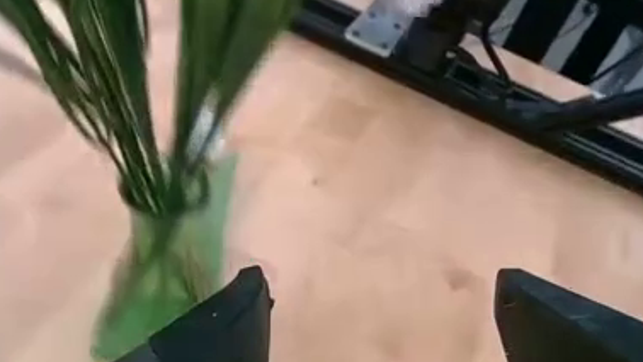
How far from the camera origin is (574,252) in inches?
17.84

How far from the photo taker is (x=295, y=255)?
0.377 m

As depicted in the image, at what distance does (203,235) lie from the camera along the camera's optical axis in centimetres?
37.0

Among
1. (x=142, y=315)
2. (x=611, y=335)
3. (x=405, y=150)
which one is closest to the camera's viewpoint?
(x=611, y=335)

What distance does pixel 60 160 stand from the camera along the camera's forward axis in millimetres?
387

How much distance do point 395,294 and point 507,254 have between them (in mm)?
114

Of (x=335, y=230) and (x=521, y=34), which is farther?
(x=521, y=34)

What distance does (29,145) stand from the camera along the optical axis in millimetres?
389

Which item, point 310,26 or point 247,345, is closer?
point 247,345

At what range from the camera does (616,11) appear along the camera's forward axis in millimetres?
936

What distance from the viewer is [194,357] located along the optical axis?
0.069 meters

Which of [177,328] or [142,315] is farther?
[142,315]

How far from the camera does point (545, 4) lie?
980 millimetres

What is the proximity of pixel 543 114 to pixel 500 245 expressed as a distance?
0.185m

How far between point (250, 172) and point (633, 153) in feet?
1.349

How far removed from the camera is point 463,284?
39.7 cm

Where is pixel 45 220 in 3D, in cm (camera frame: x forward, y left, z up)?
(34.8, 17.4, -2.5)

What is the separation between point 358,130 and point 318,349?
0.743 feet

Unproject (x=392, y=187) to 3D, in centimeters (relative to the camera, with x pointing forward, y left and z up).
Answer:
(45.4, -5.8, -0.6)

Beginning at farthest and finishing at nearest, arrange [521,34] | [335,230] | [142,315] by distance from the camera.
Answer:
[521,34], [335,230], [142,315]

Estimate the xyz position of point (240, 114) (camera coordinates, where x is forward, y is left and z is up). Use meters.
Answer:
(0.474, 0.069, 0.056)

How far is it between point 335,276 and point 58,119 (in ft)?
0.777

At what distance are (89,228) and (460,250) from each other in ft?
0.869
